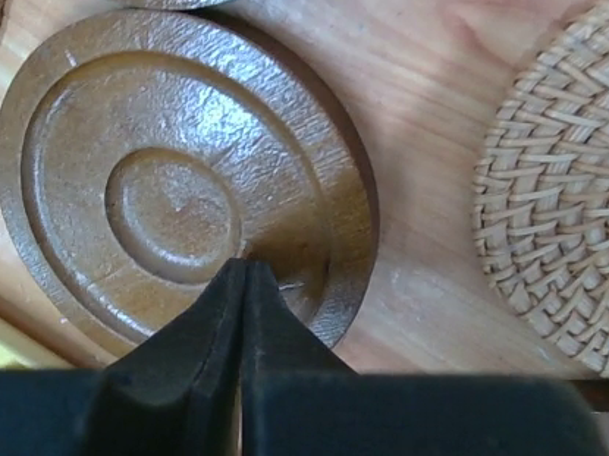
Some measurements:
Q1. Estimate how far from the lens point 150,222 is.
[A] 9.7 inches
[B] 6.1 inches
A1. [B] 6.1 inches

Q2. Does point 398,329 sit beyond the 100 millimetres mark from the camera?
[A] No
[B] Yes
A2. [B] Yes

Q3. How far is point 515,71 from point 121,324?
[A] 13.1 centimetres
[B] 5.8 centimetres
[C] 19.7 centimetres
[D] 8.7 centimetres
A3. [A] 13.1 centimetres

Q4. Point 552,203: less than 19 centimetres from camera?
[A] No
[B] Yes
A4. [B] Yes

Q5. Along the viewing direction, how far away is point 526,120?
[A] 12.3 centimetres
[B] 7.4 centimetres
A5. [A] 12.3 centimetres

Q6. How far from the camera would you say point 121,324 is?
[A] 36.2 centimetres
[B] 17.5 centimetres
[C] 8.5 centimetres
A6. [B] 17.5 centimetres

